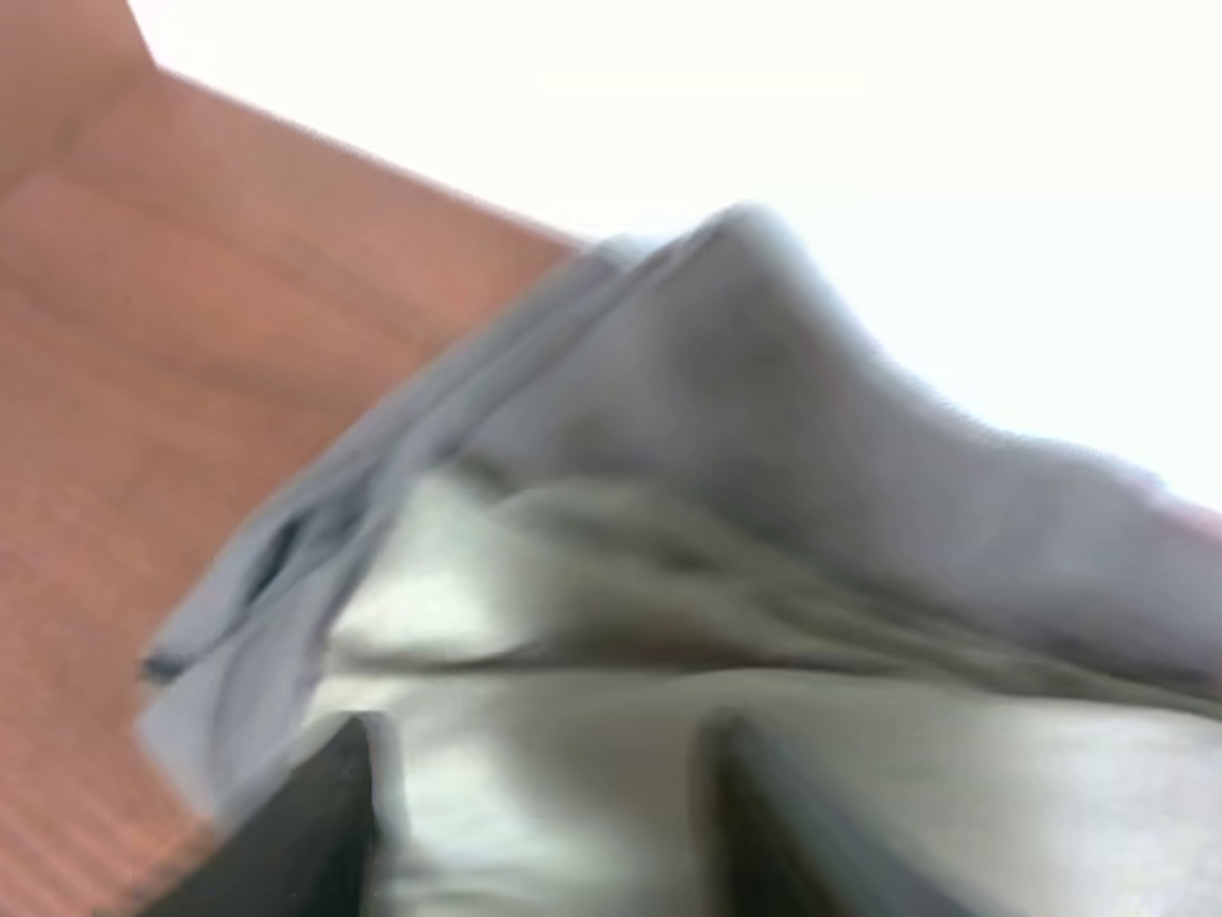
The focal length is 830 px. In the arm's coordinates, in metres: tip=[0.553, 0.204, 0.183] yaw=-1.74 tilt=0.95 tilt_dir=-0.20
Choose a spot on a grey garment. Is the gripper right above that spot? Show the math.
Grey garment: at (678, 370)
Spot straight below the gripper: (514, 847)
Gap right in the image ≈ 0.055 m
Gap up in the image ≈ 0.158 m
Image right, in the arm's axes = (cos(yaw), sin(yaw)) = (cos(-1.74), sin(-1.74)) = (-0.168, -0.986)
Image up, in the arm's axes = (-sin(yaw), cos(yaw)) = (0.986, -0.168)
Move = gap right × image right + gap up × image up = 0.055 × (-0.168, -0.986) + 0.158 × (0.986, -0.168) = (0.147, -0.081) m
Goal = tip + move = (0.553, 0.204) + (0.147, -0.081) = (0.700, 0.123) m
Distance to move = √(0.147² + (-0.081)²) = 0.168 m
Lined up (within 0.02 m)? 0.168 ≥ 0.02, so no
